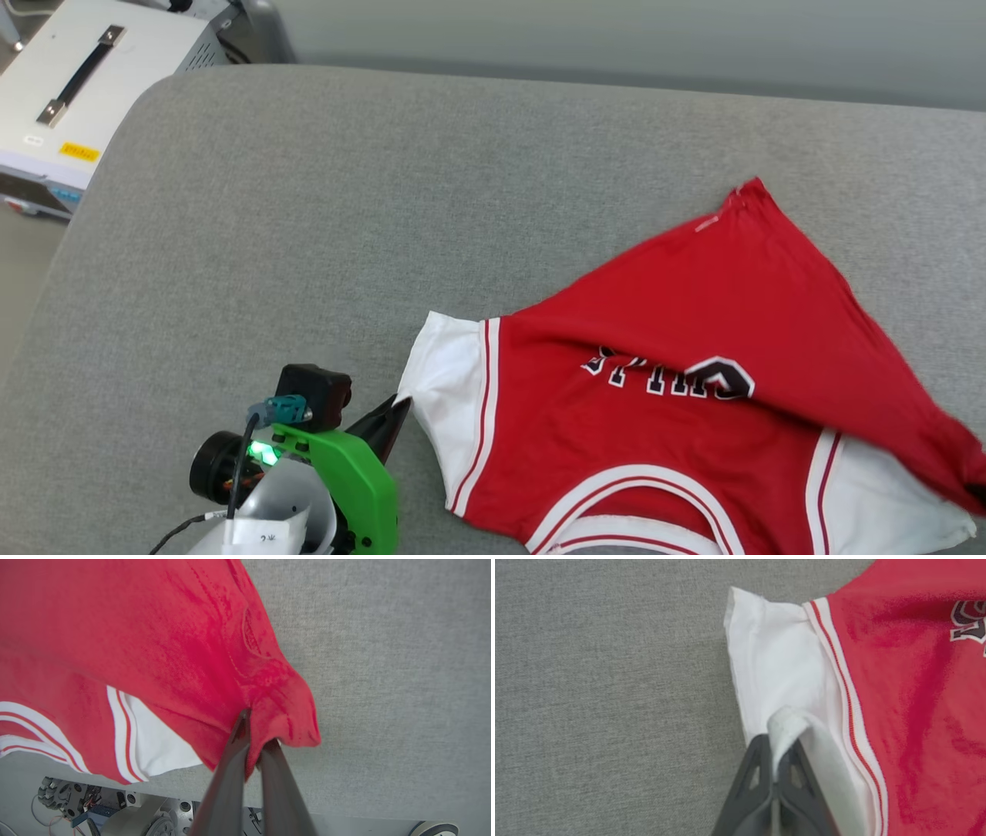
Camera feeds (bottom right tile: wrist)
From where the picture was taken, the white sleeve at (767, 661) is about 160 millimetres away.
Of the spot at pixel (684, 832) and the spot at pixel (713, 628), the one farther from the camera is the spot at pixel (713, 628).
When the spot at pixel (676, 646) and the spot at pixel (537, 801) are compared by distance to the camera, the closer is the spot at pixel (537, 801).
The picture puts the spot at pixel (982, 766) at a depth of 181 millimetres.
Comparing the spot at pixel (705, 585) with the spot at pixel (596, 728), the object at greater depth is the spot at pixel (705, 585).
